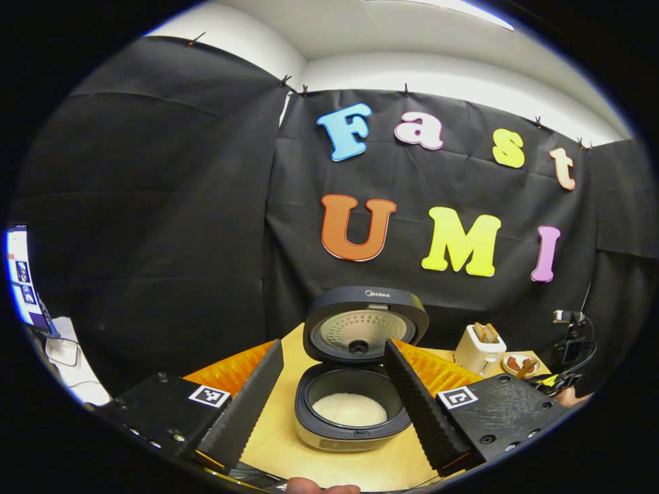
- Checking: how far is point (198, 206) from my camera right now in metres? Return JSON.
- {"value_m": 0.672}
- depth from camera for point (412, 128)
Use metres. Return JSON.
- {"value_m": 0.839}
- What depth would a depth sensor at the camera report for point (237, 292) in metres? Return JSON.
- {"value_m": 0.877}
- Which is the more distant of point (309, 128) and point (526, 228)? Return JSON.
- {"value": "point (309, 128)"}
- From the camera, how far is point (353, 221) in metres? Return JSON.
- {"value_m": 0.937}
